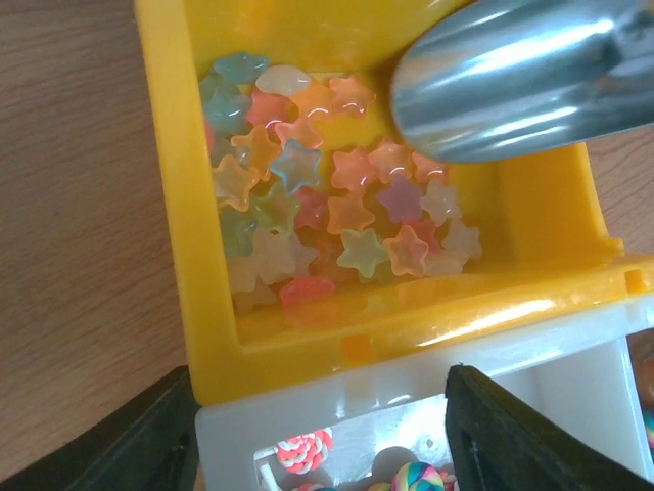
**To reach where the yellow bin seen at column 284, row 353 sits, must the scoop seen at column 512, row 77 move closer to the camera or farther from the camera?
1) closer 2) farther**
1

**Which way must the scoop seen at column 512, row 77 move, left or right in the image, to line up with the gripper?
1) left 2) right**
1

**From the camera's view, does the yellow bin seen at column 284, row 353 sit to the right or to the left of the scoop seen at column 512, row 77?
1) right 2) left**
2

